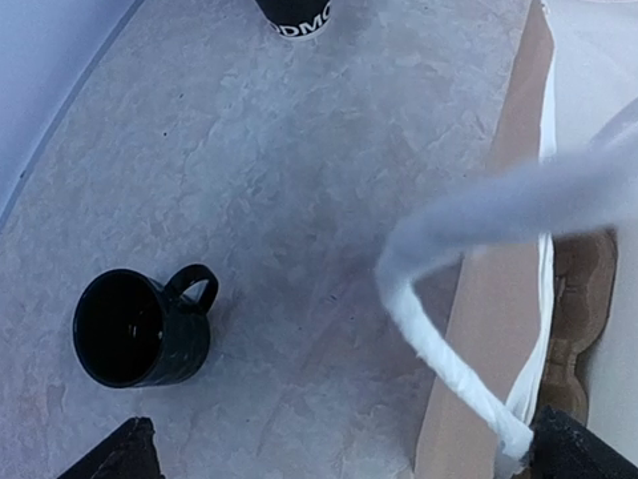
[request] depth from camera for the dark handled mug seen at column 137, row 327
Give it in metres. A rough figure will do. Reply in plain English.
[reply] That's 0.40m.
[request] How far is the spot at column 504, row 65 from me, looking through this camera, in metres? A rough figure will do. Reply in plain English.
[reply] Its depth is about 0.40m.
[request] Please report the distance between the lens and the spot at column 511, row 362. Give it in metres. A rough figure will do. Reply in plain English.
[reply] The depth is 0.10m.
[request] I'm trying to tell which is farther from the camera, the spot at column 379, row 301 or the spot at column 279, row 35. Reply in plain English.
[reply] That's the spot at column 279, row 35.
[request] Give the 3D distance separating the dark handled mug seen at column 137, row 327 and the spot at column 279, row 35. Give it in metres. A rough figure will do. Reply in plain English.
[reply] 0.33m
[request] Camera-to-spot at column 601, row 451 range, in metres? A rough figure will do. Reply in plain English.
[reply] Its depth is about 0.07m.
